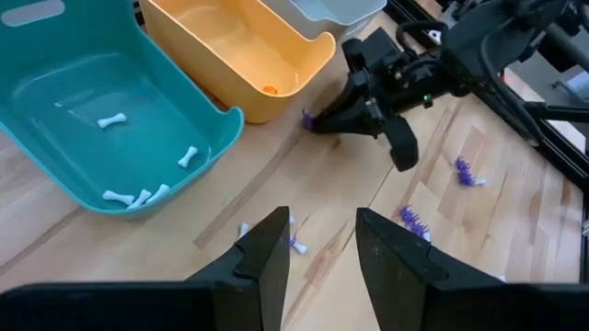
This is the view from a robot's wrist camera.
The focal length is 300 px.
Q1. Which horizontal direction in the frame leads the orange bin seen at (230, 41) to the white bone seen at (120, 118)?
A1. left

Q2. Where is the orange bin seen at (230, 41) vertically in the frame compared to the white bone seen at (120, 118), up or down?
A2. up

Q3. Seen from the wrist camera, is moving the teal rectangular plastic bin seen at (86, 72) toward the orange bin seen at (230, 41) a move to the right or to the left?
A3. right

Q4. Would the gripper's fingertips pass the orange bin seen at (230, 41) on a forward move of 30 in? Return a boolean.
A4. true

